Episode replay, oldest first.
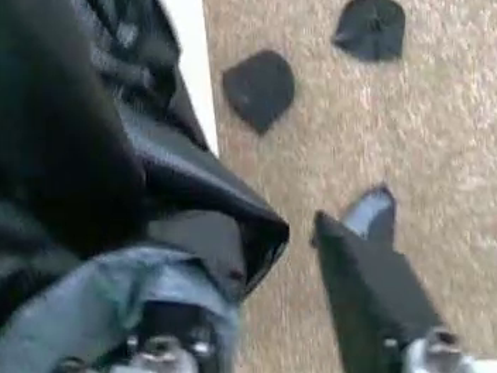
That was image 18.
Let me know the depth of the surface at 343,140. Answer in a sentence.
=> The distance from the camera to the surface at 343,140 is 40.1 centimetres.
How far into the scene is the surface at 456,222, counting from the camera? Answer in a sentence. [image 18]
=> Along the camera's viewing axis, the surface at 456,222 is 36.6 centimetres out.
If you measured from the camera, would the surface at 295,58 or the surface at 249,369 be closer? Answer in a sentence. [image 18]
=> Of the surface at 295,58 and the surface at 249,369, nearest the camera position is the surface at 249,369.
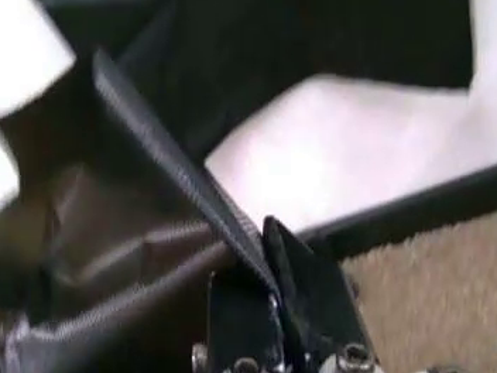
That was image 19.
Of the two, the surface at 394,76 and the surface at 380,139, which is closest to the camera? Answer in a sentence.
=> Of the surface at 394,76 and the surface at 380,139, the shallower in depth is the surface at 394,76.
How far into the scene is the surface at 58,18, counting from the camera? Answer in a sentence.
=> The depth at the surface at 58,18 is 35.0 centimetres.
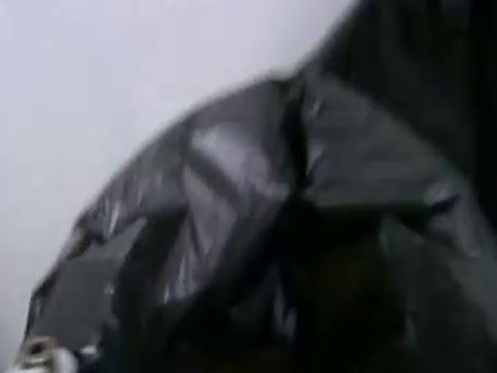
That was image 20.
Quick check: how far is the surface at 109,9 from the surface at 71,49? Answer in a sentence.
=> As the crow flies, the surface at 109,9 to the surface at 71,49 is 7.0 centimetres.
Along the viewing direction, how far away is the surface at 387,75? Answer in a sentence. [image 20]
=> From the lens, the surface at 387,75 is about 40.9 centimetres away.
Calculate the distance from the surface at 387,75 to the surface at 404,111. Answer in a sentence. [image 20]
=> Measured in 3D, the distance from the surface at 387,75 to the surface at 404,111 is 2.7 centimetres.
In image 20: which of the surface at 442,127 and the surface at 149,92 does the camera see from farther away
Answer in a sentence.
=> Between the surface at 442,127 and the surface at 149,92, the object deeper in the scene is the surface at 149,92.
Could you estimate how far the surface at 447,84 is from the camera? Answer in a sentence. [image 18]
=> The estimated depth of the surface at 447,84 from the camera is 41.2 centimetres.
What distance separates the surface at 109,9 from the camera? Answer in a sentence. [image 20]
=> Measured from the camera, the surface at 109,9 is 52.5 centimetres away.
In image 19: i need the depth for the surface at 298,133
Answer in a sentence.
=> The surface at 298,133 is at a depth of 48.4 centimetres.
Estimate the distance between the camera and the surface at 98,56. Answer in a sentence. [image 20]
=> The range from the camera to the surface at 98,56 is 54.6 centimetres.
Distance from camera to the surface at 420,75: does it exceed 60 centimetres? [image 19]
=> no
